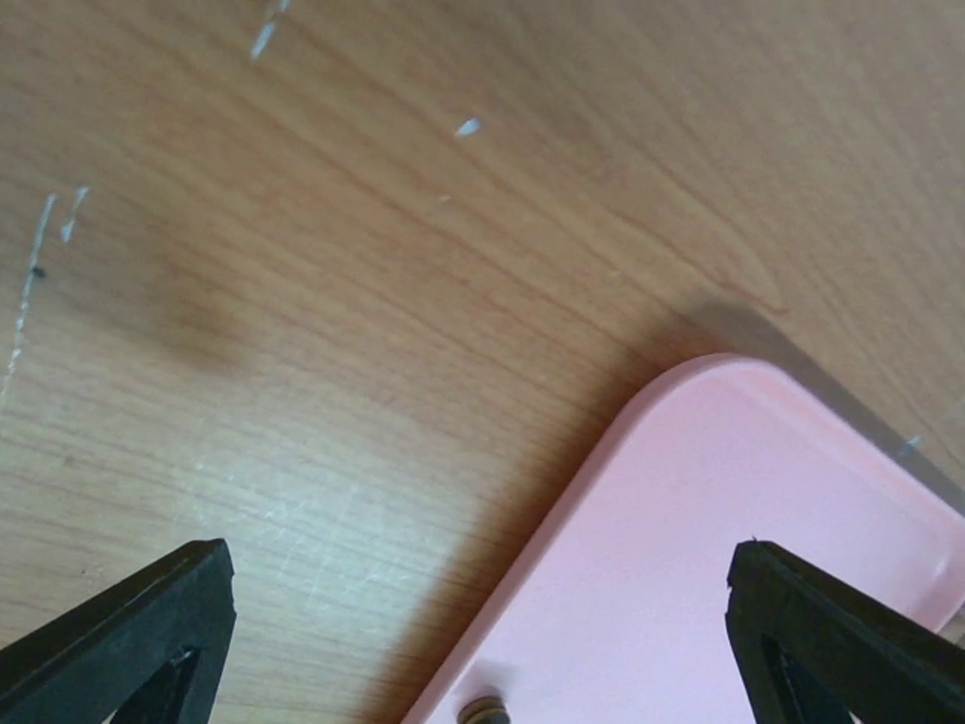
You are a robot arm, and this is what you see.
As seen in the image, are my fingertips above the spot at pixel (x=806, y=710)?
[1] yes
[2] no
[1] yes
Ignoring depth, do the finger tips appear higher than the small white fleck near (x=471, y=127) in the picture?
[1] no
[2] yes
[1] no
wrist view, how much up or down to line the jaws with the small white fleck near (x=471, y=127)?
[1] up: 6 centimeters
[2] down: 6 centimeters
[1] up: 6 centimeters
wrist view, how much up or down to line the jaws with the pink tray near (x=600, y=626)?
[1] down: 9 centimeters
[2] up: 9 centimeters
[1] down: 9 centimeters
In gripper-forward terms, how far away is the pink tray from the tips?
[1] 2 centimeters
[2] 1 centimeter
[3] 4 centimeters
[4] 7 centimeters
[4] 7 centimeters
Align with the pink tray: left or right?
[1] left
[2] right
[2] right
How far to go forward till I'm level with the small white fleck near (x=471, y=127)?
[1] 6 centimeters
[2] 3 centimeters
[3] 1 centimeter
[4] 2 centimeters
[1] 6 centimeters
